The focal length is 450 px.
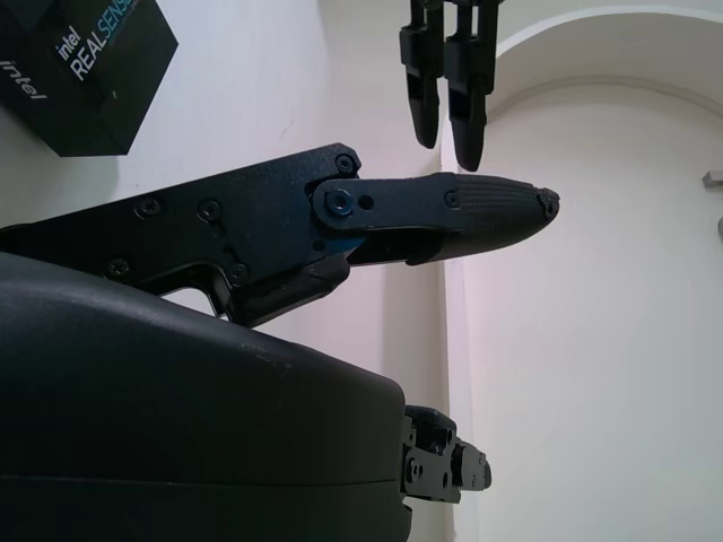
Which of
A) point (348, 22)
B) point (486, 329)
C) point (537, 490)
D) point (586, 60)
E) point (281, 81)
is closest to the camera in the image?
point (281, 81)

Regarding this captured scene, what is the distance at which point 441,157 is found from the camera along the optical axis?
3.222 feet

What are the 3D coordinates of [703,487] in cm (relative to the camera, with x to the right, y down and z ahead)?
(61.3, 39.7, 81.2)

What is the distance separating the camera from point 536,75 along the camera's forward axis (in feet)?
3.809

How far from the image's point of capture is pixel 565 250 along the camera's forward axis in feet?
3.353

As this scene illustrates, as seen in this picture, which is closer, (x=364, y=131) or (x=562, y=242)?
(x=562, y=242)

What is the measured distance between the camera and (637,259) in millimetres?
1002

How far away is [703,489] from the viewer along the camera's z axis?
81.0 centimetres

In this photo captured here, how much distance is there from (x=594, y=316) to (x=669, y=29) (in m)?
0.736

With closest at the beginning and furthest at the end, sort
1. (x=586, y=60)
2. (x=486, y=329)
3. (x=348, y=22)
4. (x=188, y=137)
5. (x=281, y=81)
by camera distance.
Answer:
(x=188, y=137) < (x=281, y=81) < (x=486, y=329) < (x=586, y=60) < (x=348, y=22)

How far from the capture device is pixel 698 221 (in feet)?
3.399

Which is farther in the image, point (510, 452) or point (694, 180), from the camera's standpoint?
point (694, 180)

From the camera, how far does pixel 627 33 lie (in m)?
1.098

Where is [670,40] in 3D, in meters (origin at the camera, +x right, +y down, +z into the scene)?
(0.741, -0.574, 1.087)

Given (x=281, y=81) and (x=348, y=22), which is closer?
(x=281, y=81)

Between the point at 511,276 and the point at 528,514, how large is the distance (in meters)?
0.479

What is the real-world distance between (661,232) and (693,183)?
0.176 metres

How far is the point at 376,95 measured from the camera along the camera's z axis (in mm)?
1282

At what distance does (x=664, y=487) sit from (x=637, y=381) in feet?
0.636

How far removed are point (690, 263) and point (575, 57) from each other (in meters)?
0.597

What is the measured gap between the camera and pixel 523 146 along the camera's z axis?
115.5 cm

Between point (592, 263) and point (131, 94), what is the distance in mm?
994

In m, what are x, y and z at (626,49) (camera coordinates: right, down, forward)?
(0.659, -0.575, 1.133)
